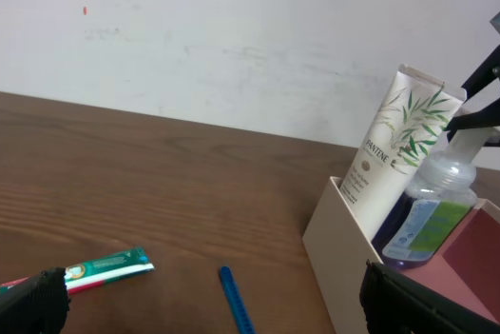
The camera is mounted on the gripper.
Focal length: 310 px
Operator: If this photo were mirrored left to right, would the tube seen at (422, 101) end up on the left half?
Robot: yes
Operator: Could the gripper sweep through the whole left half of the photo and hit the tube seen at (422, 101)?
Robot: no
